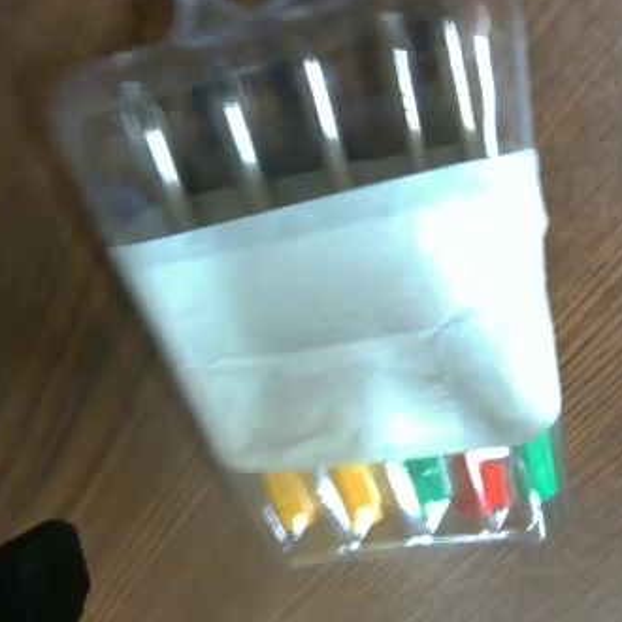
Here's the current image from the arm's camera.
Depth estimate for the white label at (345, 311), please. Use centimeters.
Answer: In camera coordinates, the white label at (345, 311) has a depth of 10.3cm.
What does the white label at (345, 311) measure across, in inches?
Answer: The width across the white label at (345, 311) works out to 2.7in.
